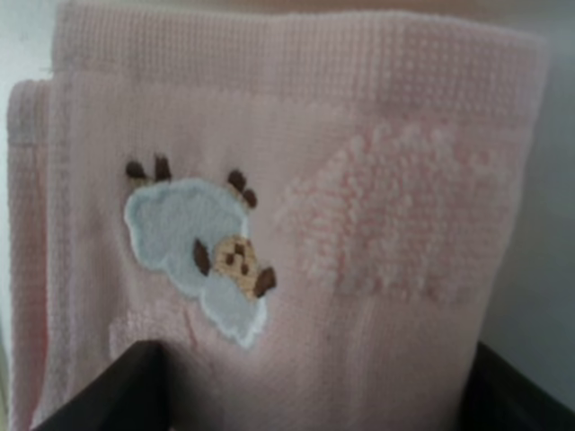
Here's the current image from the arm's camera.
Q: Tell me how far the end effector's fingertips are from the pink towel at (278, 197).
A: 1.8 in.
